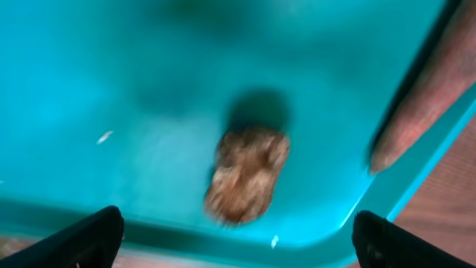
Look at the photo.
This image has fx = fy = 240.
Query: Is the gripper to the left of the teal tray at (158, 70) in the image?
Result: no
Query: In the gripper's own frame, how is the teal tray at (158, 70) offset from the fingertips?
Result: left by 3.9 cm, up by 4.8 cm, forward by 4.9 cm
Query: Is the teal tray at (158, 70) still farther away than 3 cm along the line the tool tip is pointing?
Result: yes
